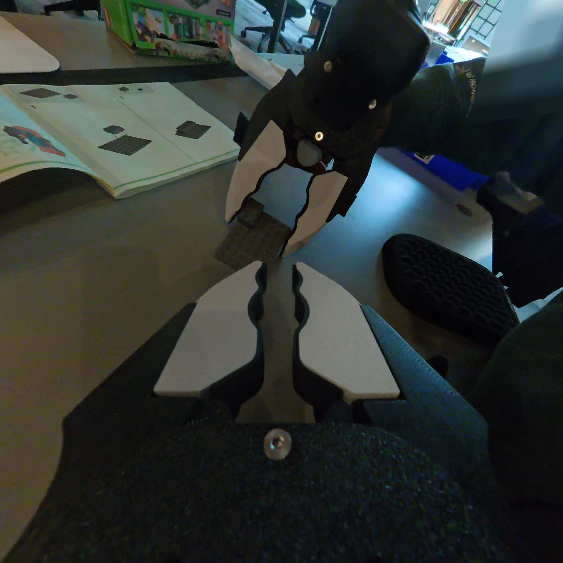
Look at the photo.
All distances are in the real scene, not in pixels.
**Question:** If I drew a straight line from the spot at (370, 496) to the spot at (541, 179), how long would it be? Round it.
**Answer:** About 0.37 meters

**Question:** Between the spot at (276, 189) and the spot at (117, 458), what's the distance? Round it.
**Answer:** About 0.30 meters

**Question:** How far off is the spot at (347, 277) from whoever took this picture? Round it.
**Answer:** About 0.26 meters

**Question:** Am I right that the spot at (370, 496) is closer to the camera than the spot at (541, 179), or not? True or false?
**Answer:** True

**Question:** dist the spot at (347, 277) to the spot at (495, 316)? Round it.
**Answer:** About 0.18 meters

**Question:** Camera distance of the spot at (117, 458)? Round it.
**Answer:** About 0.05 meters

